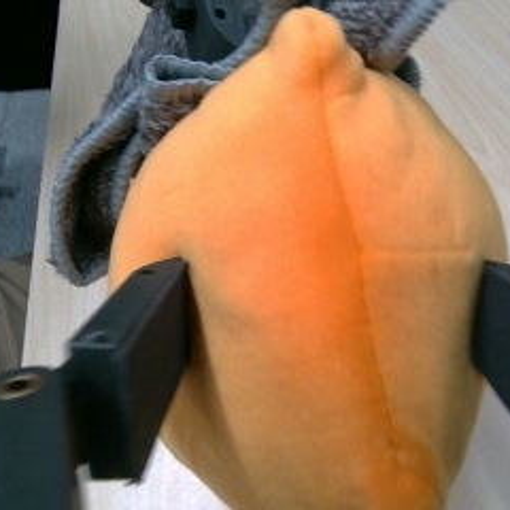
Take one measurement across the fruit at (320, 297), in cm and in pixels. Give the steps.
Physical size: about 8.5 cm
Edge pixels: (161, 141), (466, 441)
Apparent size = sqrt((466 - 161)^2 + (441 - 141)^2) = 428 px
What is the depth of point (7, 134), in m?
1.43
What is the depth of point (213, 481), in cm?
9.1
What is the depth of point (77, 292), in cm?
22.6
